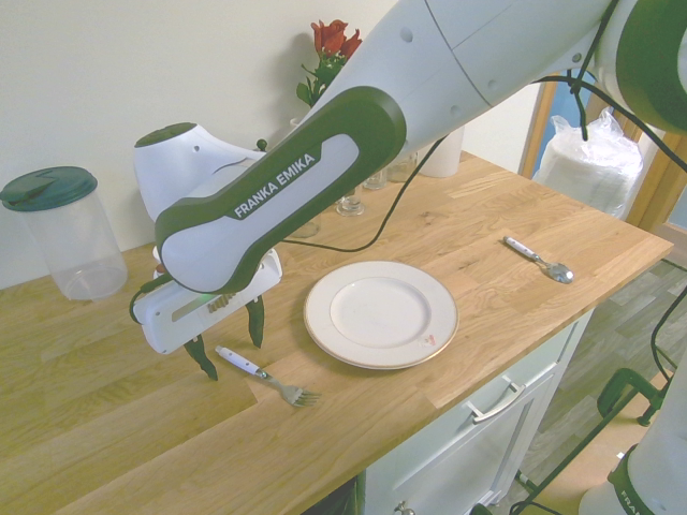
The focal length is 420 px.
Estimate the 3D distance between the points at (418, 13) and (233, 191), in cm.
18.6
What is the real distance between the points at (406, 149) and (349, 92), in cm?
6.0
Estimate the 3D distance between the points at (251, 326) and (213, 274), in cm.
29.8
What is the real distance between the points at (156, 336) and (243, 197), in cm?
26.5
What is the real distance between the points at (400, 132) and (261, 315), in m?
0.41
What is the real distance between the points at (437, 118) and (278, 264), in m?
0.36
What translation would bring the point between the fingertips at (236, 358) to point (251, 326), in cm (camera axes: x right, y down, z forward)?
2.1, -4.8, 0.7
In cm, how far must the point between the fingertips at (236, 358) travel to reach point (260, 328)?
5.8
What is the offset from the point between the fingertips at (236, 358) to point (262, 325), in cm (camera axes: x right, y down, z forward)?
3.9, -5.0, 0.1
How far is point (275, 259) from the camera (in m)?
0.60
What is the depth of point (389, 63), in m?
0.29
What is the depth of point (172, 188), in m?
0.44
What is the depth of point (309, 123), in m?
0.30
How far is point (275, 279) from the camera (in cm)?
61.7
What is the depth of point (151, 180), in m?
0.43
